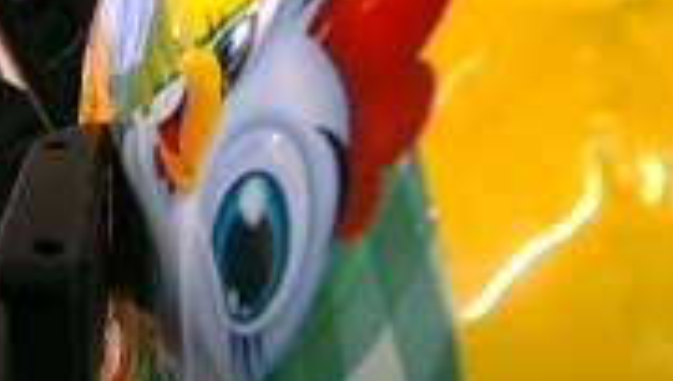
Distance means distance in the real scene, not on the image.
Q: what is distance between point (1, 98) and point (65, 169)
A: ~171.3 cm
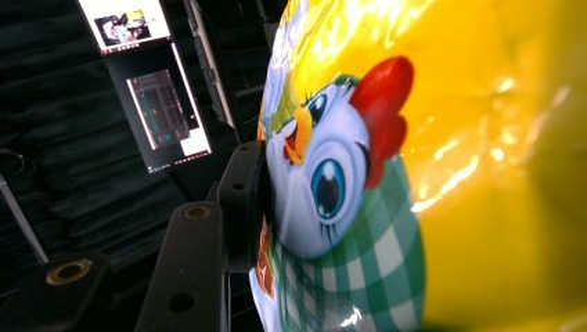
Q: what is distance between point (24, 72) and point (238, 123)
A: ~152.3 cm
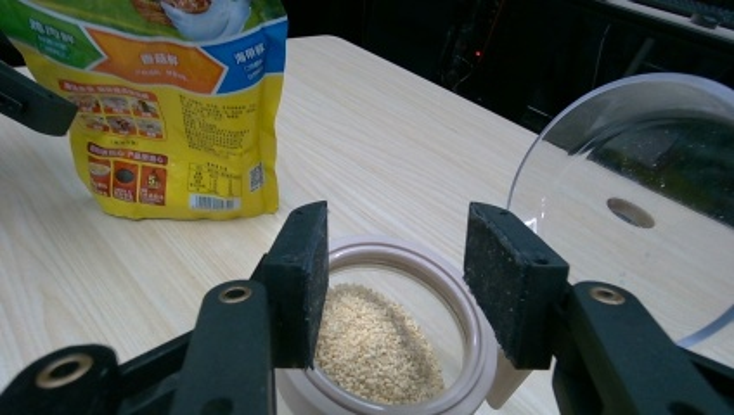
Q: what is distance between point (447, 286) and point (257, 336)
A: ~10.5 cm
